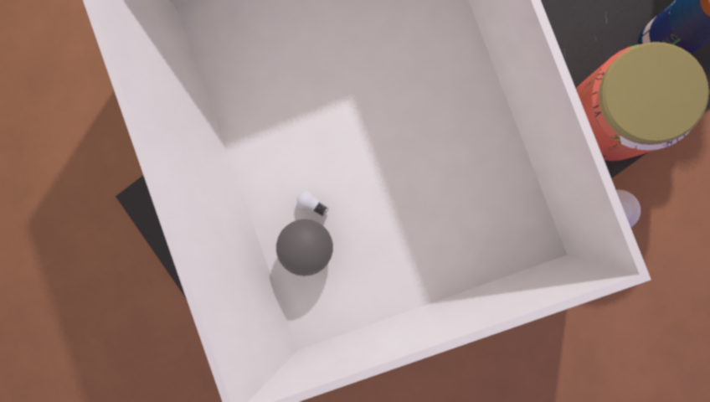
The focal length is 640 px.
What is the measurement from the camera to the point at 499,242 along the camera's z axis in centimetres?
64.0

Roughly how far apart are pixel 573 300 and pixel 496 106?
0.274 meters

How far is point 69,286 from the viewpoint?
0.696m

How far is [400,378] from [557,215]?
0.227m

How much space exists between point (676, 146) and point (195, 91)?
18.91 inches

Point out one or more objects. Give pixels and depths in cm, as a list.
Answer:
- ball [304, 247]: 60.5 cm
- jar [644, 100]: 50.8 cm
- bulb [311, 203]: 64.5 cm

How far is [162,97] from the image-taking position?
53.7cm

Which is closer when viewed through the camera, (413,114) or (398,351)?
(398,351)

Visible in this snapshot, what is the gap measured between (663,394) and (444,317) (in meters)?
0.264

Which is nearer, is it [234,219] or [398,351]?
[398,351]

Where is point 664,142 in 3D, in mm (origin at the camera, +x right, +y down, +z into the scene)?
(249, -47, 513)

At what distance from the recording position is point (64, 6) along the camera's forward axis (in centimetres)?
70.4

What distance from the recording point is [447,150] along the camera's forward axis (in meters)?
0.648

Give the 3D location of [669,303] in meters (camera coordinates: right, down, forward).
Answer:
(0.308, 0.100, 0.625)

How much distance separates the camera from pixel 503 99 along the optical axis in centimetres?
64.3

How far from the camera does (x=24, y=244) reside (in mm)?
703

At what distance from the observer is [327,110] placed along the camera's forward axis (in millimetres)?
663

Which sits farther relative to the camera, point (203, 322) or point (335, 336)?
point (335, 336)
